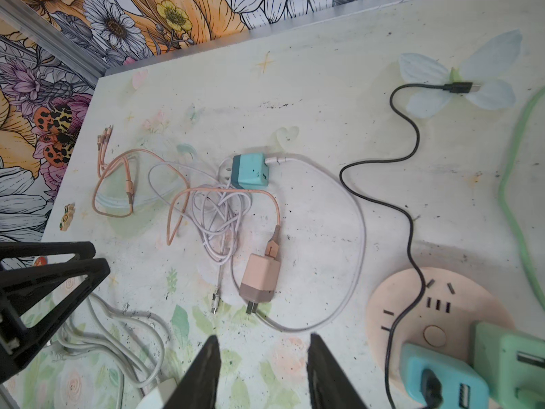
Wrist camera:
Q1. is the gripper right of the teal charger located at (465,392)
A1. No.

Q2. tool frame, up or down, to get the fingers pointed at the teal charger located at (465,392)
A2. Down.

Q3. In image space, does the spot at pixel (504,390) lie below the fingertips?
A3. Yes.

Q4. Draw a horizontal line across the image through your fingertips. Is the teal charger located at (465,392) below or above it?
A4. Below.

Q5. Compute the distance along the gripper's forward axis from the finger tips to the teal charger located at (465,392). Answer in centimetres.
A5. Approximately 1.4 cm.

